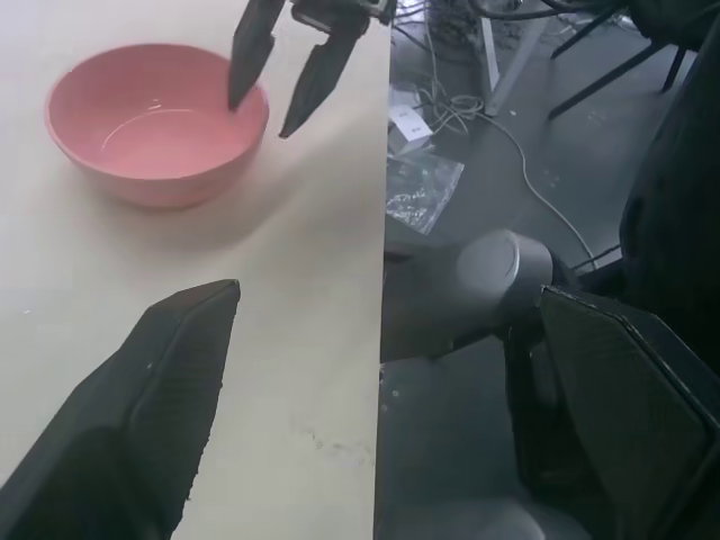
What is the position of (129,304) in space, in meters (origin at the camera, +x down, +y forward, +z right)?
(0.018, 0.248, -0.129)

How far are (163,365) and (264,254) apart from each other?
0.723 ft

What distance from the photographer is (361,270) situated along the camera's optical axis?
286mm

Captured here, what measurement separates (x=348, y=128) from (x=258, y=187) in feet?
0.318

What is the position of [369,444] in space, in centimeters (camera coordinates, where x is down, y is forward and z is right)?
(8.9, 22.7, 0.6)

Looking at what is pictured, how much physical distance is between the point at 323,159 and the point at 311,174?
20 millimetres

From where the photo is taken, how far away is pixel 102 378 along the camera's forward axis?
2.48 inches

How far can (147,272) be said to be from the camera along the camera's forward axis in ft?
0.855

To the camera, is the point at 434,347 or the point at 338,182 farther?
the point at 434,347

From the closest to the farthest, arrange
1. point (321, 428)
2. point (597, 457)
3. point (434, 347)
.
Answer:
1. point (597, 457)
2. point (321, 428)
3. point (434, 347)

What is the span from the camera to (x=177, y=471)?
0.068 meters

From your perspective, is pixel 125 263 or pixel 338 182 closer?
pixel 125 263

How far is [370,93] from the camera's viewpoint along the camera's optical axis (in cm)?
38.6

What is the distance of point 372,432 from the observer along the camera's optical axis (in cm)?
23.1

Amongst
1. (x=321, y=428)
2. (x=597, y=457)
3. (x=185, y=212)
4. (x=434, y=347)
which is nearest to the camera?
(x=597, y=457)

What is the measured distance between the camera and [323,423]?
0.231 m

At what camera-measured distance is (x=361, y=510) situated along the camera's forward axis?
0.210 m

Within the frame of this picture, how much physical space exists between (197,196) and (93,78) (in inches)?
4.17

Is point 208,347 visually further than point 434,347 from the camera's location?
No

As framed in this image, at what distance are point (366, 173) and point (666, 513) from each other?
295 millimetres

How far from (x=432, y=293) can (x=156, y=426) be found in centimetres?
36.7

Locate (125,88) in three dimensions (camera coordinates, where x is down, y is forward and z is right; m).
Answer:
(-0.124, 0.296, -0.157)

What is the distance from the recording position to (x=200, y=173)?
245mm
